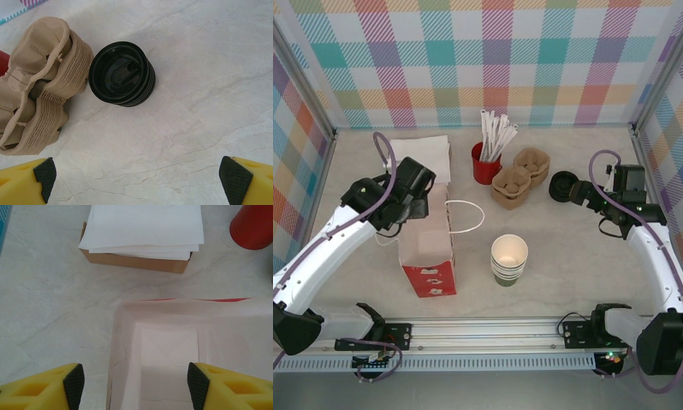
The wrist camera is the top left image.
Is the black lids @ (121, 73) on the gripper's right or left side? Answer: left
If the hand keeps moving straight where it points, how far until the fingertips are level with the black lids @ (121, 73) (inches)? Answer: 6.9
